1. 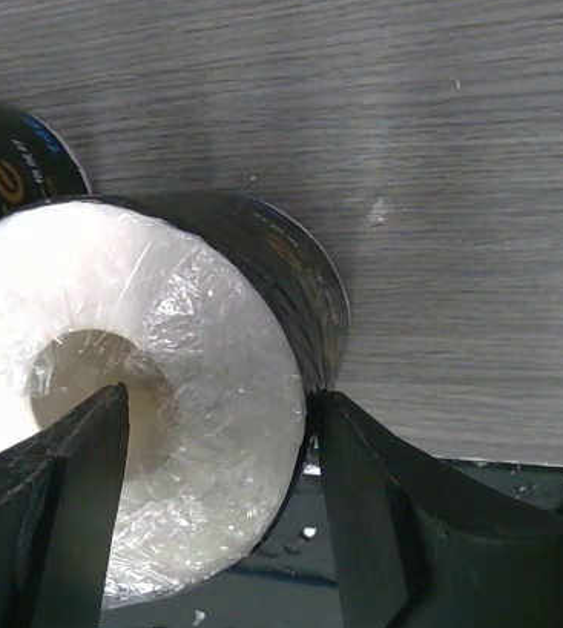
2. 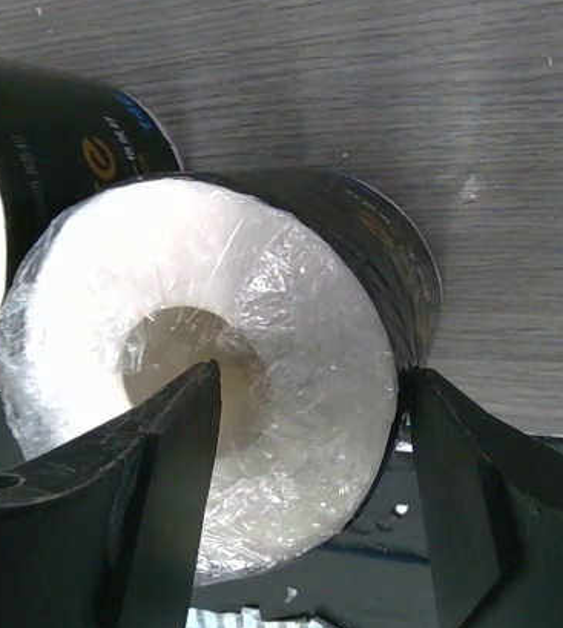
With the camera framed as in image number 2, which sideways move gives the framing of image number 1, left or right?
right
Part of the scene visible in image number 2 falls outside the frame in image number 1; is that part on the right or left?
left
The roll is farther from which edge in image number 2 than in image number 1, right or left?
left
